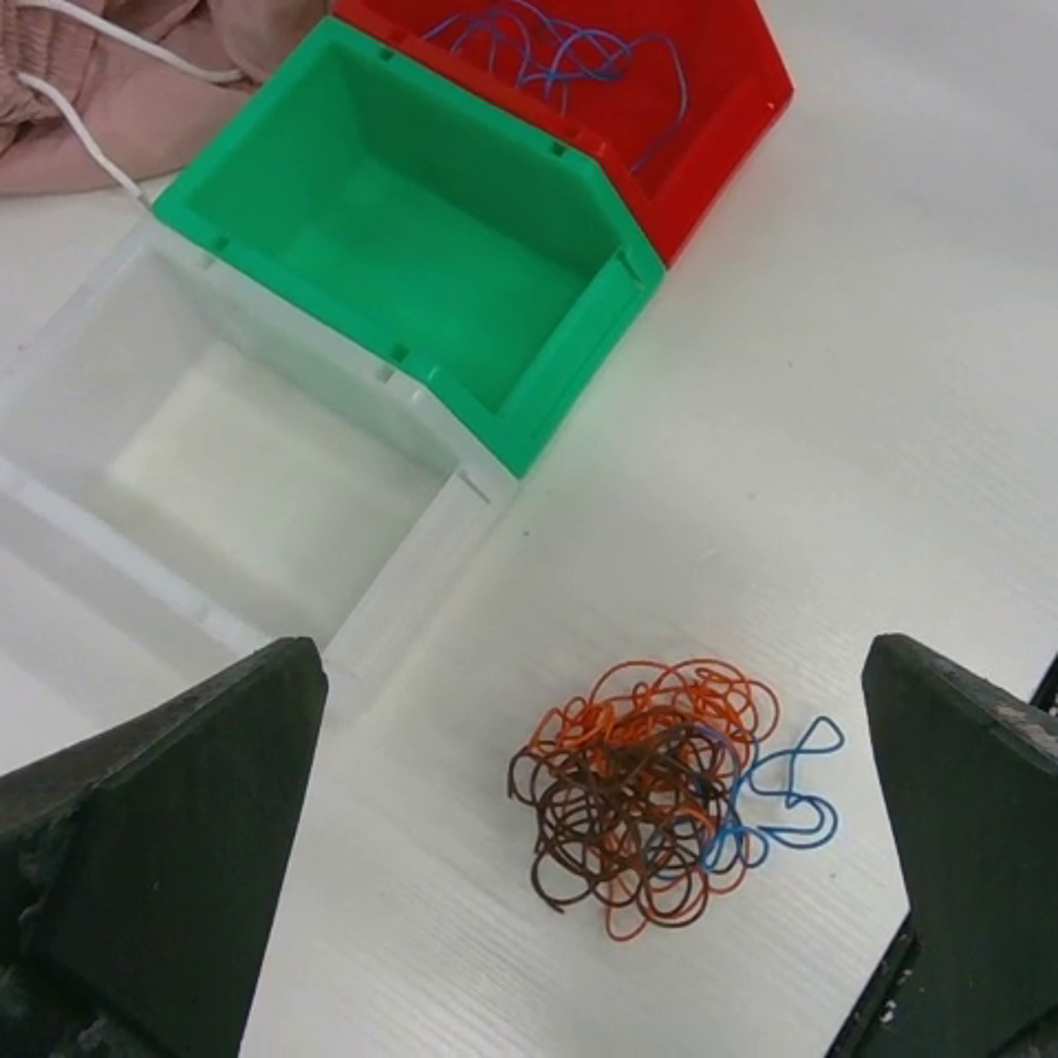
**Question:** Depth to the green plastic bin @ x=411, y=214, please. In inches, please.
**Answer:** 18.6in

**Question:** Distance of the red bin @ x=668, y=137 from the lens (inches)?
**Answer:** 18.2in

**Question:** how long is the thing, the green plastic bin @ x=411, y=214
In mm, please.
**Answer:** 183mm

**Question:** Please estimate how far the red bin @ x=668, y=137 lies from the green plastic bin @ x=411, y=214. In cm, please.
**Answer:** 13.2cm

